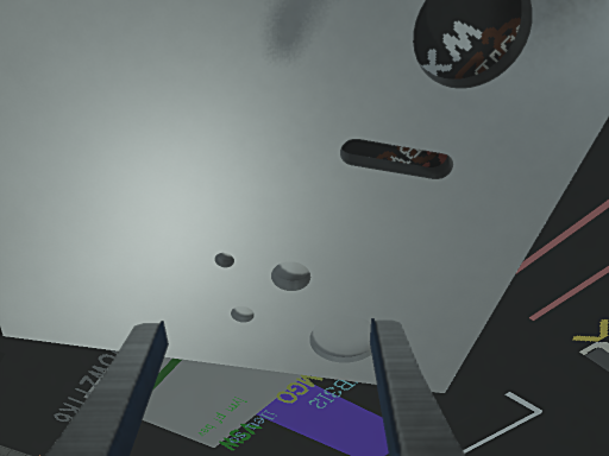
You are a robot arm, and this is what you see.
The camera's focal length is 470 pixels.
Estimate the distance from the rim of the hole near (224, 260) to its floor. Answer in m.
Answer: 0.004
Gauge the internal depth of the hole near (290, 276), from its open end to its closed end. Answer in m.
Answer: 0.006
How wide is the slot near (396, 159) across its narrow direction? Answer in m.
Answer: 0.010
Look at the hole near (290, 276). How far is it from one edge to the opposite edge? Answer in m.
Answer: 0.016
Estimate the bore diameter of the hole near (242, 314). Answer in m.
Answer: 0.010
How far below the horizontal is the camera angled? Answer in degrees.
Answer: 54
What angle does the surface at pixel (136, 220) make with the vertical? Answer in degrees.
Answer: 90
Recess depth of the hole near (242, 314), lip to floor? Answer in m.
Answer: 0.003
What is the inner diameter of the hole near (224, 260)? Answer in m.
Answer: 0.008
